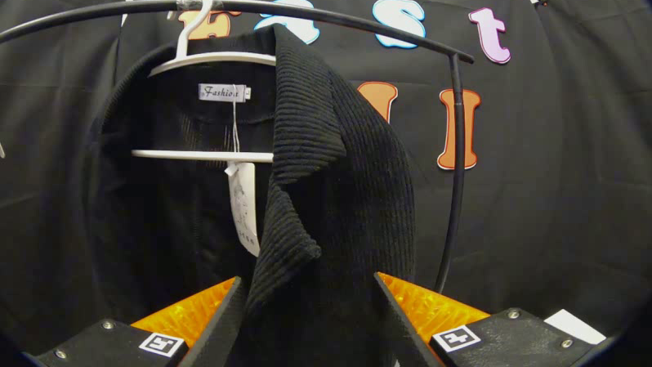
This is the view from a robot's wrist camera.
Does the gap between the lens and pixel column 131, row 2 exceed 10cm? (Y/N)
Y.
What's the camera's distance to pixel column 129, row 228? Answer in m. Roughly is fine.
0.23m.
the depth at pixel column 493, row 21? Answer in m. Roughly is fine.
0.74m.
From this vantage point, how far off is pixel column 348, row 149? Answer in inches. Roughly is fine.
6in.
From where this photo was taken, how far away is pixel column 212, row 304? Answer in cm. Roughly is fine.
11cm.
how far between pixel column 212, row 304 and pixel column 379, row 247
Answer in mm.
114mm.
